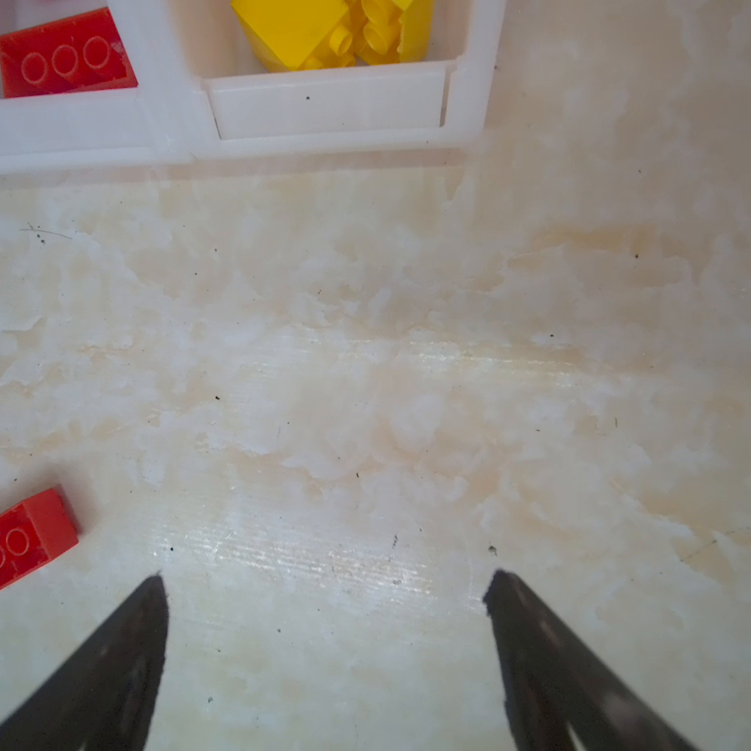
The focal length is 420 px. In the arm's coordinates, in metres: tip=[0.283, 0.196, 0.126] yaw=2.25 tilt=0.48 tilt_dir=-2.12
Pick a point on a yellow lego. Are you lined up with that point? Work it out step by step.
Yellow lego: at (299, 32)
Spot straight below the gripper: (361, 463)
Error right in the image ≈ -0.022 m
Error up in the image ≈ 0.170 m
Image right, in the arm's axes = (cos(yaw), sin(yaw)) = (cos(2.25), sin(2.25)) = (-0.628, 0.778)
Image up, in the arm's axes = (-sin(yaw), cos(yaw)) = (-0.778, -0.628)
Move = error right * image right + error up * image up = -0.022 * (-0.628, 0.778) + 0.170 * (-0.778, -0.628) = (-0.118, -0.124) m
Target = tip + move = (0.283, 0.196) + (-0.118, -0.124) = (0.165, 0.072) m
Length of the move = sqrt((-0.118)^2 + (-0.124)^2) = 0.171 m
Lined up (within 0.02 m)? 0.171 >= 0.02, so no
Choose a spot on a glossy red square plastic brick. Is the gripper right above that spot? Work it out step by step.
Glossy red square plastic brick: at (27, 536)
Spot straight below the gripper: (361, 463)
Error right in the image ≈ -0.166 m
Error up in the image ≈ -0.035 m
Image right, in the arm's axes = (cos(yaw), sin(yaw)) = (cos(2.25), sin(2.25)) = (-0.628, 0.778)
Image up, in the arm's axes = (-sin(yaw), cos(yaw)) = (-0.778, -0.628)
Move = error right * image right + error up * image up = -0.166 * (-0.628, 0.778) + (-0.035) * (-0.778, -0.628) = (0.131, -0.107) m
Target = tip + move = (0.283, 0.196) + (0.131, -0.107) = (0.414, 0.089) m
Length of the move = sqrt(0.131^2 + (-0.107)^2) = 0.169 m
Lined up (within 0.02 m)? 0.169 >= 0.02, so no
